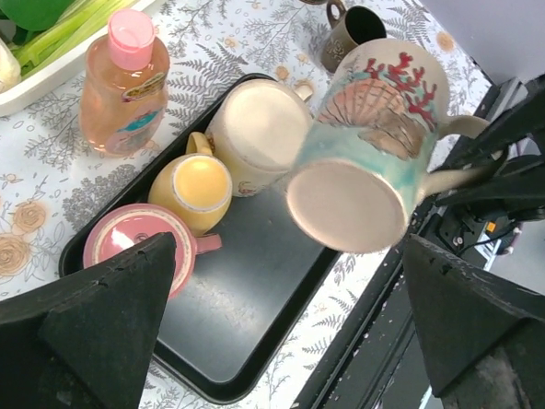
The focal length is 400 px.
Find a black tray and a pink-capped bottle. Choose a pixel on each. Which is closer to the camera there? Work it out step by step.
Black tray: at (231, 316), depth ≈ 44.9 cm
Pink-capped bottle: at (128, 61), depth ≈ 27.9 cm
Comparison: 27.9 < 44.9
Answer: pink-capped bottle
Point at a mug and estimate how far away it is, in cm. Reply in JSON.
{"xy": [362, 179], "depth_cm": 20.7}
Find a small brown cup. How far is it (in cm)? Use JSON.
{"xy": [359, 27], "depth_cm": 54.4}
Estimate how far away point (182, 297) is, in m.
0.432
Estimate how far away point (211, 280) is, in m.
0.449
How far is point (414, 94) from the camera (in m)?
0.252
